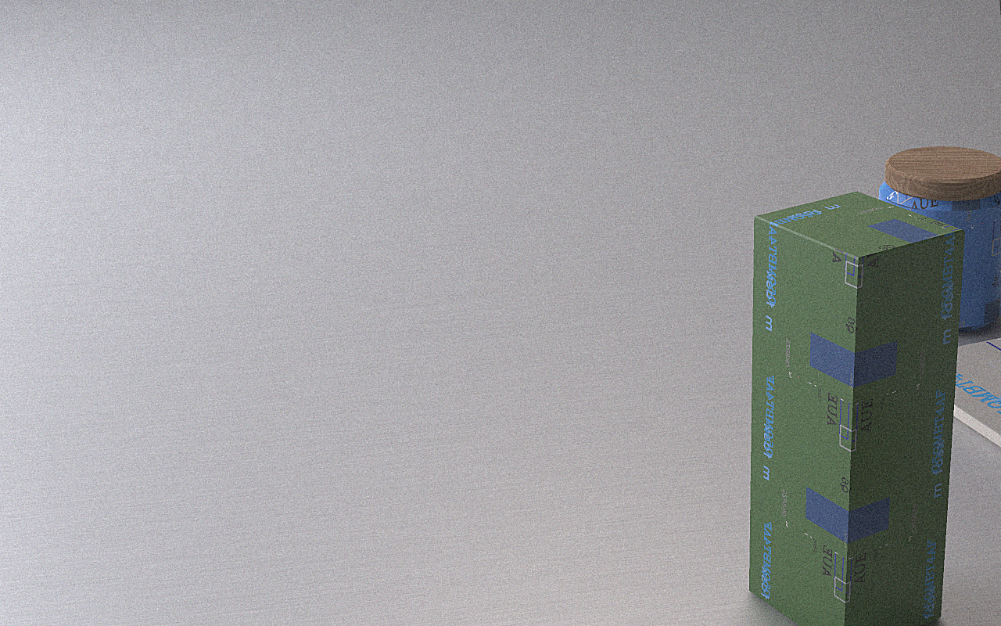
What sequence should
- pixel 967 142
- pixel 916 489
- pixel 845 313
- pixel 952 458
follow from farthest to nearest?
pixel 967 142, pixel 952 458, pixel 916 489, pixel 845 313

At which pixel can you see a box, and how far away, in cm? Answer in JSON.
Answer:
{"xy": [852, 410], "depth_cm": 73.7}

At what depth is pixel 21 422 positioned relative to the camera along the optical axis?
106.7cm

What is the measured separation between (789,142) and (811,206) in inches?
32.13

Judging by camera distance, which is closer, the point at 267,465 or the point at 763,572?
the point at 763,572

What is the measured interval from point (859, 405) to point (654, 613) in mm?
161

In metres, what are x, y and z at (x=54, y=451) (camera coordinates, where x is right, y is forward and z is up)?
(-0.273, 1.027, -0.084)

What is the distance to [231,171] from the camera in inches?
61.55

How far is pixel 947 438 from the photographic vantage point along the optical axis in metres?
0.774

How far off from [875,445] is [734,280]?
501 mm

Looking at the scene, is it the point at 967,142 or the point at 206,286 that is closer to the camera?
the point at 206,286

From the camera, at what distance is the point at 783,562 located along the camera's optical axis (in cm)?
81.0

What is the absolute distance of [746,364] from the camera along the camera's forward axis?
1103 millimetres

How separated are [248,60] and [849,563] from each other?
4.481ft

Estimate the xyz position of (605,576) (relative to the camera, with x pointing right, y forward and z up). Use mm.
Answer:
(54, 862, -135)

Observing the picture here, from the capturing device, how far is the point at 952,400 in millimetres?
768

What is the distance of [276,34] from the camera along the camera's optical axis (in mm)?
2117

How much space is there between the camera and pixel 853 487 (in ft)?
2.469
